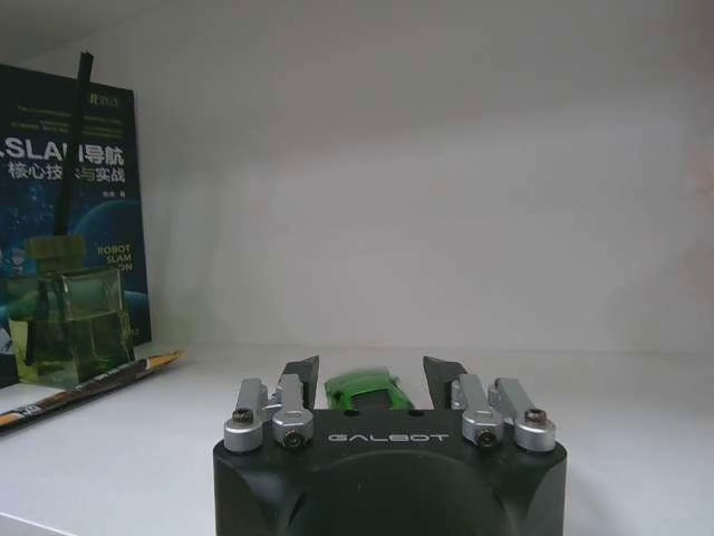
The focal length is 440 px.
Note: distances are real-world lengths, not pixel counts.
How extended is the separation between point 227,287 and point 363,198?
163mm

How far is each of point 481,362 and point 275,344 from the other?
189 millimetres

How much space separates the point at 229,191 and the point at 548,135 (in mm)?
269

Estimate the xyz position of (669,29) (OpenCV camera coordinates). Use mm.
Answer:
(188, -143, 256)

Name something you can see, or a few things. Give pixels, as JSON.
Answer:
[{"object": "green toy car", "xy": [367, 391]}]

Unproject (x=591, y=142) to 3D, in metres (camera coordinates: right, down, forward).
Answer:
(0.155, -0.083, 0.280)

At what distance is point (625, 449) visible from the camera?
0.18 meters

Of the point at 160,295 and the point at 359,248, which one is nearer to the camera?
the point at 359,248

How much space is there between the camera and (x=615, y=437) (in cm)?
18.7

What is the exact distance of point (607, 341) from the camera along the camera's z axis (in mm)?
291

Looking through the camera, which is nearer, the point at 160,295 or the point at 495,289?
the point at 495,289

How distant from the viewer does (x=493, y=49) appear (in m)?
0.29

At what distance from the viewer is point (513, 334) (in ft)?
1.03

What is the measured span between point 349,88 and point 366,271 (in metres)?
0.14

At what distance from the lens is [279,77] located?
1.196 feet

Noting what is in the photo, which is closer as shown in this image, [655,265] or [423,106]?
[655,265]

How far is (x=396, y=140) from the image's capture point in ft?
1.09

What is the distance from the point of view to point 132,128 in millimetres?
430
